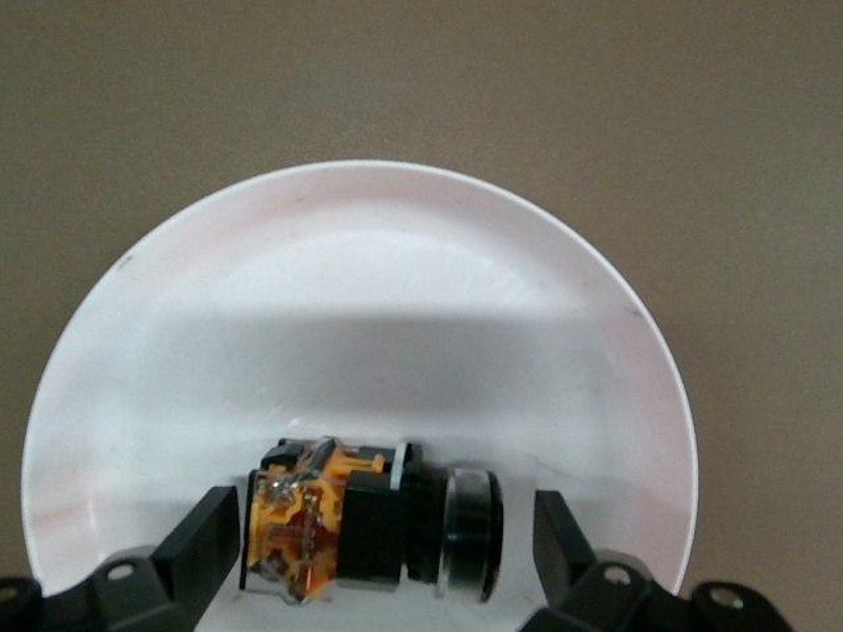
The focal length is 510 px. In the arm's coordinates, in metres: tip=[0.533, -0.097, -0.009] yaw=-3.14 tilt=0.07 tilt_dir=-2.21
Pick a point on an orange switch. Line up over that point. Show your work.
Orange switch: pixel (370, 528)
Going straight down, the gripper lands at: (391, 503)
Error right in the picture ≈ -0.004 m
Error up in the picture ≈ 0.008 m, ignoring height (the point only appears below the landing spot because of the viewpoint)
Picture right, in the arm's axes = (cos(yaw), sin(yaw)) = (cos(-3.14), sin(-3.14)) = (-1.000, -0.002)
Picture up, in the arm's axes = (-sin(yaw), cos(yaw)) = (0.002, -1.000)
Move = error right × picture right + error up × picture up = -0.004 × (-1.000, -0.002) + 0.008 × (0.002, -1.000) = (0.004, -0.008) m
Target = tip + move = (0.533, -0.097) + (0.004, -0.008) = (0.537, -0.105) m
Distance to move = √(0.004² + (-0.008)²) = 0.009 m
Lined up before the move (within 0.02 m)? 0.009 < 0.02, so yes
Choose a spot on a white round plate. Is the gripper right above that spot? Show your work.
White round plate: pixel (357, 331)
Going straight down, the gripper lands at: (391, 503)
Error right in the picture ≈ -0.009 m
Error up in the picture ≈ 0.057 m
Picture right, in the arm's axes = (cos(yaw), sin(yaw)) = (cos(-3.14), sin(-3.14)) = (-1.000, -0.002)
Picture up, in the arm's axes = (-sin(yaw), cos(yaw)) = (0.002, -1.000)
Move = error right × picture right + error up × picture up = -0.009 × (-1.000, -0.002) + 0.057 × (0.002, -1.000) = (0.009, -0.057) m
Target = tip + move = (0.533, -0.097) + (0.009, -0.057) = (0.542, -0.154) m
Distance to move = √(0.009² + (-0.057)²) = 0.058 m
Lined up (within 0.02 m)? 0.058 ≥ 0.02, so no
